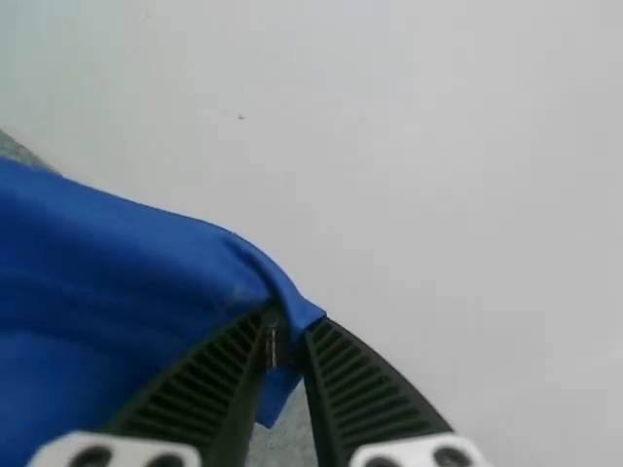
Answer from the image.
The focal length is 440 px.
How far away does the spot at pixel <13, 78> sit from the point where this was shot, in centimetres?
27.9
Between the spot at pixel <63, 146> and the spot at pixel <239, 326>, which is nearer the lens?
spot at pixel <239, 326>
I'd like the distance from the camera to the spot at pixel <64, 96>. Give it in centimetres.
29.0
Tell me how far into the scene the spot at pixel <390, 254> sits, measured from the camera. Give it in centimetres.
37.1
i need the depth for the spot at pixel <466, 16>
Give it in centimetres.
29.6
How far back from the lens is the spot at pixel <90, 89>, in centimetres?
29.1
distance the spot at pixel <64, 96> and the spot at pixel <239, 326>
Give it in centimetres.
25.6
